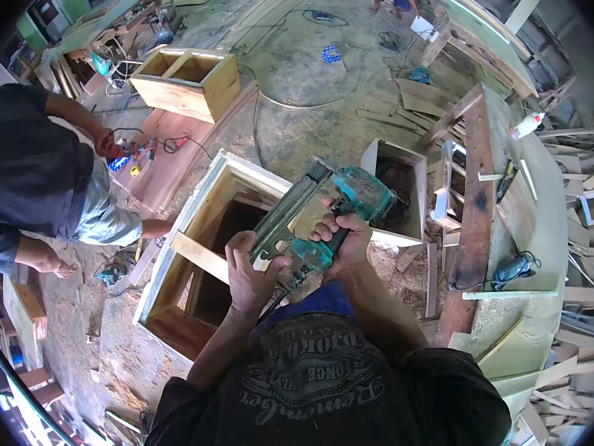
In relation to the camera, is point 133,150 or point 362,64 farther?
point 362,64

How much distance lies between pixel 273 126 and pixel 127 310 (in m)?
1.70

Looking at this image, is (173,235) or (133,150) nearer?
(173,235)

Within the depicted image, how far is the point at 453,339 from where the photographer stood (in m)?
0.58

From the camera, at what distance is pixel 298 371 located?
273 mm

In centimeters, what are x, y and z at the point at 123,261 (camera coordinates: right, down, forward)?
(-129.7, 27.8, 131.1)

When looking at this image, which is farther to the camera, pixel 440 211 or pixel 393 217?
pixel 393 217

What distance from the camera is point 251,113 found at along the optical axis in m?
1.53

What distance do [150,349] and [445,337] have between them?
71.55 inches

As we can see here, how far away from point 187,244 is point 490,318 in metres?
1.16

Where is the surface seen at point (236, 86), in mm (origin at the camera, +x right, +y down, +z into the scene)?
(-419, -935, 1323)

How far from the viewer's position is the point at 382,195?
0.37 metres

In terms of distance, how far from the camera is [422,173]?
1272 mm

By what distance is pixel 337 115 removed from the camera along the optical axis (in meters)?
1.57

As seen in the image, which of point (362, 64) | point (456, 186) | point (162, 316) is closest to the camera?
point (162, 316)

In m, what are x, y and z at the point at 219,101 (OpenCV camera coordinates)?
(-0.506, -0.785, 1.262)

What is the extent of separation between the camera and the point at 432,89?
156.9 cm

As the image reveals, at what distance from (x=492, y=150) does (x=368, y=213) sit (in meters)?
0.95

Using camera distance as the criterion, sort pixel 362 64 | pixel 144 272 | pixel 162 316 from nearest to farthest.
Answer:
pixel 162 316
pixel 144 272
pixel 362 64

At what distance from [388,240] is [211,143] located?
1.33 meters

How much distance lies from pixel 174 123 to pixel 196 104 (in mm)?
297

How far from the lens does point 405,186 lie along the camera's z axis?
1428 mm

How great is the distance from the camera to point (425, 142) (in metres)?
1.53
